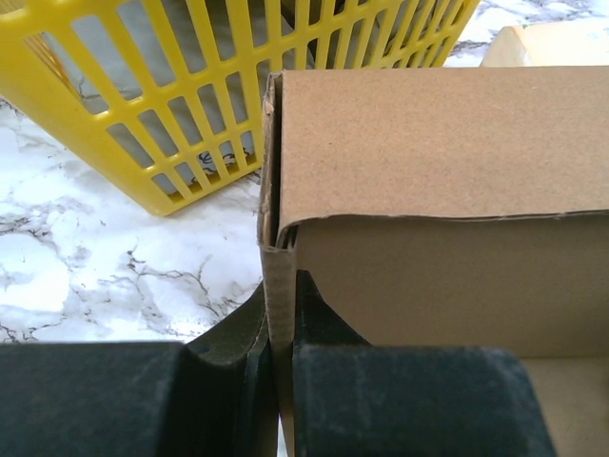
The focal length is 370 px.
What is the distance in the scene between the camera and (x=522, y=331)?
198 millimetres

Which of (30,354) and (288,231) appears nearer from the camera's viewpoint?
(30,354)

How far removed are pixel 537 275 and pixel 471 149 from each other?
0.376 ft

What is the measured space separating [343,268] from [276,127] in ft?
0.26

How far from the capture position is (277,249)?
0.07 meters

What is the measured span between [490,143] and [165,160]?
0.570 ft

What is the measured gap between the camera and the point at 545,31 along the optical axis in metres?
0.25

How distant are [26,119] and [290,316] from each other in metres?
0.34

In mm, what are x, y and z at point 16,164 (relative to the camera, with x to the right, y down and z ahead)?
(-227, -54, 288)

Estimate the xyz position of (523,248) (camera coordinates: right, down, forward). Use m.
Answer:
(0.088, 0.006, 0.150)

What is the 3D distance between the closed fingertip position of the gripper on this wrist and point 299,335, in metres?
0.07

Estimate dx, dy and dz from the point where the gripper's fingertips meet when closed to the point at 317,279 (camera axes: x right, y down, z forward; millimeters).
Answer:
(11, 1, 11)

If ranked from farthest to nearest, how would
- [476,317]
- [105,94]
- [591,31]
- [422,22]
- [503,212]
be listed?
[591,31] > [422,22] > [476,317] > [105,94] > [503,212]

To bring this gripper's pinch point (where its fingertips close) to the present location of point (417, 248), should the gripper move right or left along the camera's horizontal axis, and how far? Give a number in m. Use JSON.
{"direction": "right", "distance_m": 0.050}

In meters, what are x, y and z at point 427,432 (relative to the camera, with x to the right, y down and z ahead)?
(0.009, 0.016, 0.029)

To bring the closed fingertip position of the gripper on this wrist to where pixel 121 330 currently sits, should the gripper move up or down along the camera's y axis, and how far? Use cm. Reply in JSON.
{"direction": "down", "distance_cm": 4.4}

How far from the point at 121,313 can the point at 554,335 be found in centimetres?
26.0

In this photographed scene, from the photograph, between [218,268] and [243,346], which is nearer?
[243,346]

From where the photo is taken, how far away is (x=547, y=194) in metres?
0.07

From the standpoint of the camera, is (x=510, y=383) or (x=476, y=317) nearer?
(x=510, y=383)

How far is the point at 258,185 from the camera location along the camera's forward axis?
0.920ft

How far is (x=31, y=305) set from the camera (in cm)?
24.3

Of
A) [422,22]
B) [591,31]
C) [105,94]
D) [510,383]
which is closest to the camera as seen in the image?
[510,383]

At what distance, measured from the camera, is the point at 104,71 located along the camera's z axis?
0.14 m

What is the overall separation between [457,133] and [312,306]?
57 mm

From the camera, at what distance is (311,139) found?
82 mm

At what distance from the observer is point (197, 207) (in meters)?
0.27
